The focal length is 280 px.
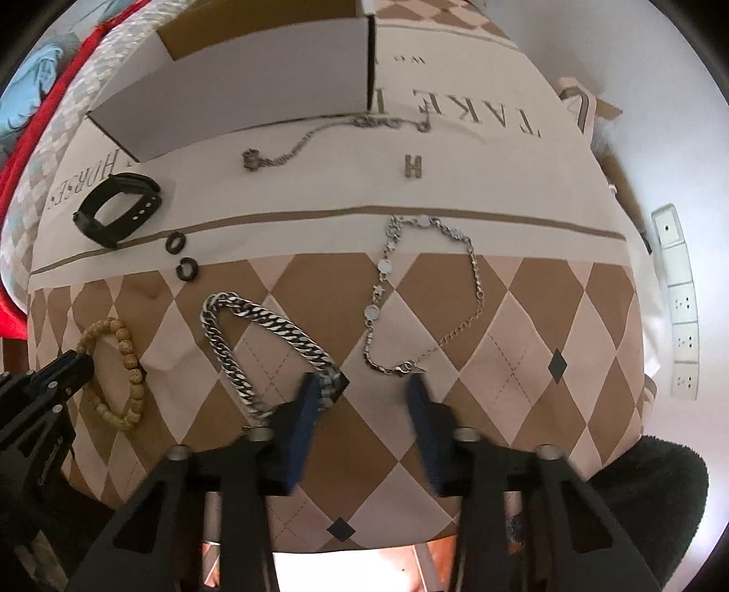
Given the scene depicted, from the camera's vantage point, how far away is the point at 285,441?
71 millimetres

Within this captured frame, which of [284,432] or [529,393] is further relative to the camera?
[529,393]

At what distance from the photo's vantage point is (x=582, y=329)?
12.8 cm

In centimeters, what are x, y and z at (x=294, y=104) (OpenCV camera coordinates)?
(-4.2, -12.5, 13.5)

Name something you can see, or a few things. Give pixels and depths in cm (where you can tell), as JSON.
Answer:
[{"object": "small pendant", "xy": [251, 159], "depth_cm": 13.7}, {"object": "thin silver charm bracelet", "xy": [387, 269]}, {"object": "heavy silver curb-chain bracelet", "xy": [255, 318]}]

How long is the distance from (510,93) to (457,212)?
0.463 feet

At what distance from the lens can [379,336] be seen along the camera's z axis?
0.126 m

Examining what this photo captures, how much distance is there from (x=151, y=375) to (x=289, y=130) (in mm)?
163

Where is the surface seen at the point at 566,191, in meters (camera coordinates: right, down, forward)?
(0.137, -0.079, 0.139)

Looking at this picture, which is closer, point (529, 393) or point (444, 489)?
point (444, 489)

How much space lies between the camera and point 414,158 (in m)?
0.138

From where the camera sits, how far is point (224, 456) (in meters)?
0.064

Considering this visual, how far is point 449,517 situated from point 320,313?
0.421 ft

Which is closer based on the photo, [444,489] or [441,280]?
[444,489]

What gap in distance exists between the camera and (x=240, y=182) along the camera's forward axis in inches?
5.33

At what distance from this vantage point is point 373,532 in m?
0.113

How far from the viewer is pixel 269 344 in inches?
4.93

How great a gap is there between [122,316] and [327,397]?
0.447 ft
